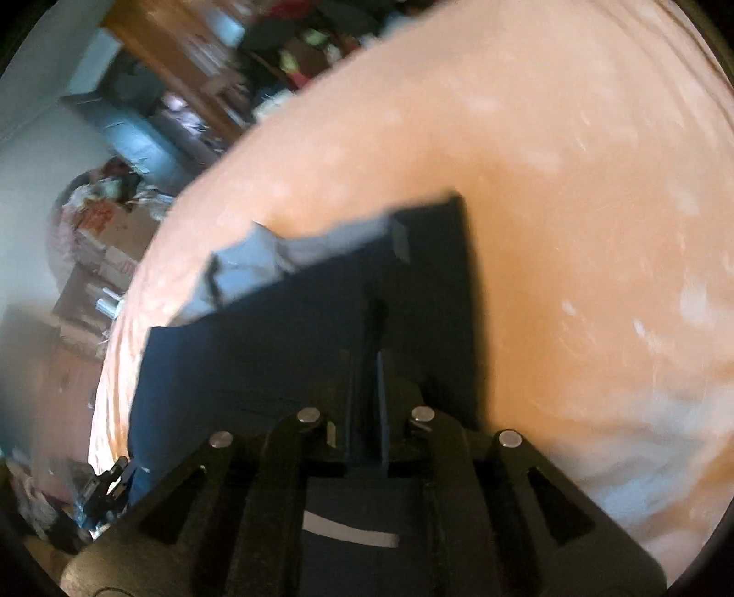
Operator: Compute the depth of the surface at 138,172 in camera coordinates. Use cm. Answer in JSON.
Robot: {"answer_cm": 149.8}
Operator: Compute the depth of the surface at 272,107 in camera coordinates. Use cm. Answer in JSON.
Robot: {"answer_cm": 113.0}
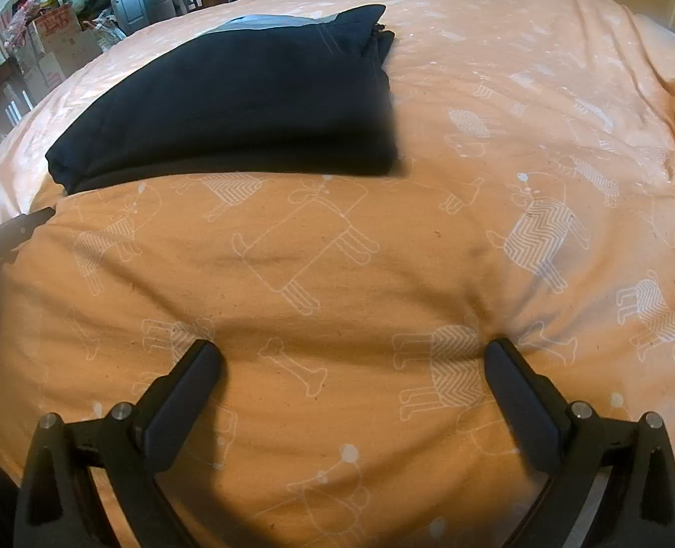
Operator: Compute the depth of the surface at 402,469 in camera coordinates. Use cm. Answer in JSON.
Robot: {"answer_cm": 8.5}
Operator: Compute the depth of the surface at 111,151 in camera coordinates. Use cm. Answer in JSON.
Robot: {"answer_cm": 16.1}
